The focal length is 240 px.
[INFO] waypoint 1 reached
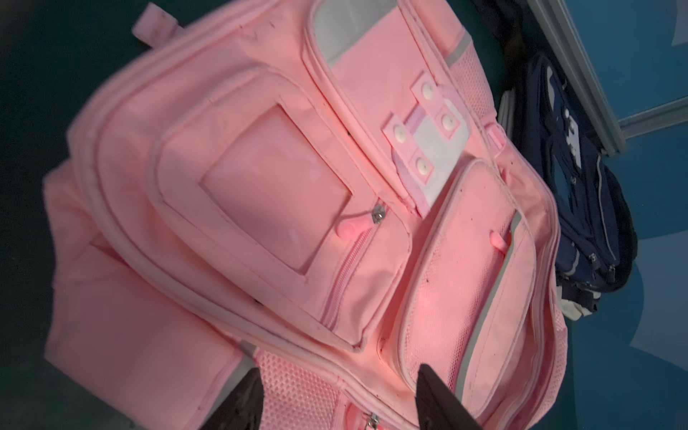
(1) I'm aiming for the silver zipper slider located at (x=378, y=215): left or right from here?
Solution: right
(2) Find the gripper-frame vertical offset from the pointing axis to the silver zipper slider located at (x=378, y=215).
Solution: 0.015 m up
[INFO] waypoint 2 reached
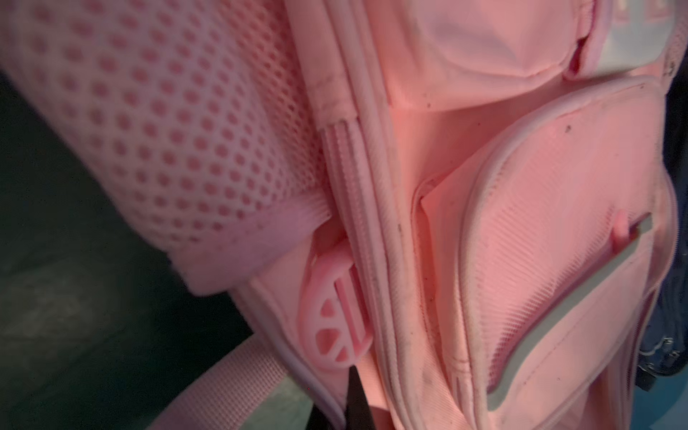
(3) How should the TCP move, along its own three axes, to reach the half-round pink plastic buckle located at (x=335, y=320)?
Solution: 0.002 m left, then 0.021 m up, then 0.002 m back
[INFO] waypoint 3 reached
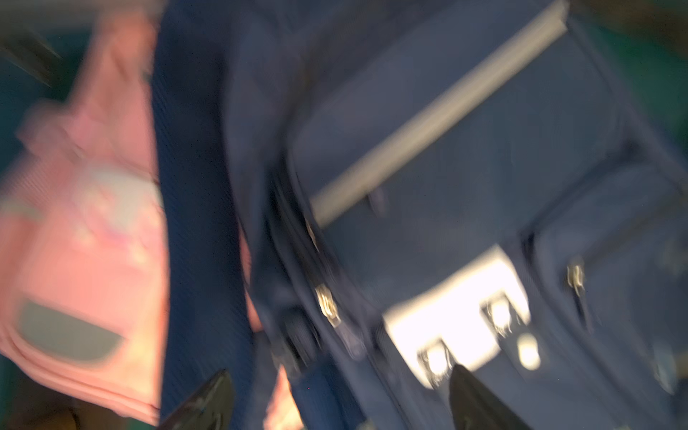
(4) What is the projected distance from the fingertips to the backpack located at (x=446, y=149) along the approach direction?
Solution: 0.111 m
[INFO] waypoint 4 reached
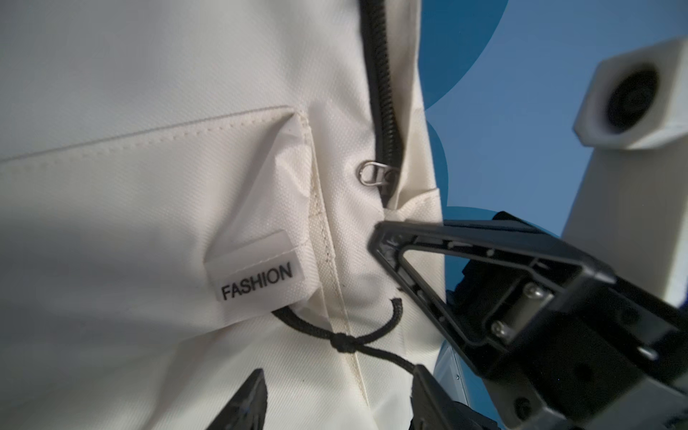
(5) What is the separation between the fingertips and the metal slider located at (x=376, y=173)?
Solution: 0.072 m
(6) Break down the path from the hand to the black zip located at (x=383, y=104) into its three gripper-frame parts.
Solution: 0.018 m right, then 0.084 m up, then 0.046 m forward
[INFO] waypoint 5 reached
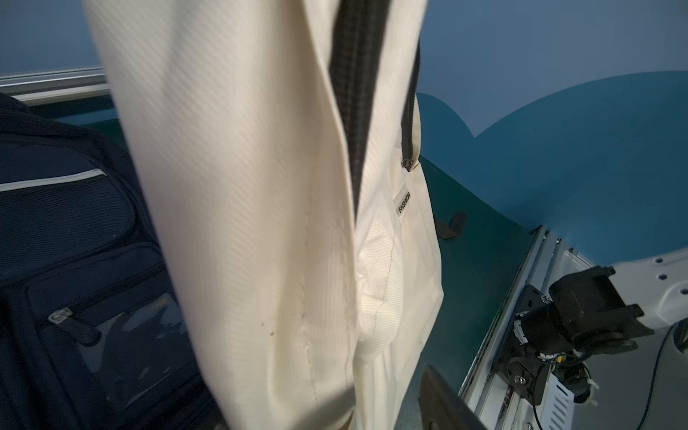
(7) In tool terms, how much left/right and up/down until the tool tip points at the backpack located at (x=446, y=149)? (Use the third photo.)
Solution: 0.075 m right, then 0.054 m up
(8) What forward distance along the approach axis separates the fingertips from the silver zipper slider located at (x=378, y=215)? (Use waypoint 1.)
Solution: 0.090 m
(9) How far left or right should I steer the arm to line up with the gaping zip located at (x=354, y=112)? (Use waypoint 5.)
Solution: 0.003 m right
